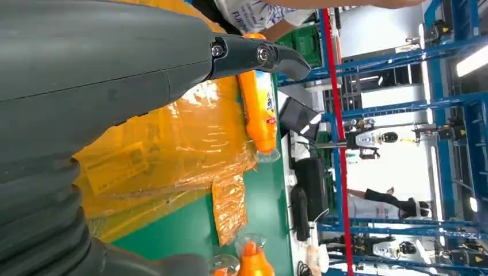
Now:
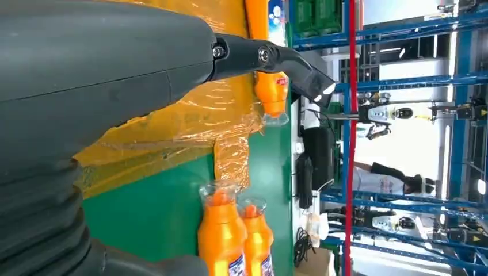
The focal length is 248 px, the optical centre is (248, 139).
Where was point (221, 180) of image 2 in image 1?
[220, 219]
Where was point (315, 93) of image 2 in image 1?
[302, 127]
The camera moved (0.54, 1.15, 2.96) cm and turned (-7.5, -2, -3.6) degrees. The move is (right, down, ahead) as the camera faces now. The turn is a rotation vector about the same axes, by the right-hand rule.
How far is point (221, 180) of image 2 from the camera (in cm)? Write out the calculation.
In image 1: (220, 219)
Lens distortion: small
Without the rotation = (220, 219) rotated by (7.5, 2, 3.6) degrees = (226, 183)
Parallax in x = 226 - 221 = 5 px, too small to triangulate
Depth by eye ≈ 43.4 cm
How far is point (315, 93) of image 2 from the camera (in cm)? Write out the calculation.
In image 1: (302, 127)
Lens distortion: small
Without the rotation = (302, 127) rotated by (7.5, 2, 3.6) degrees = (314, 98)
Parallax in y = 98 - 93 = 5 px, too small to triangulate
Depth by eye ≈ 86.9 cm
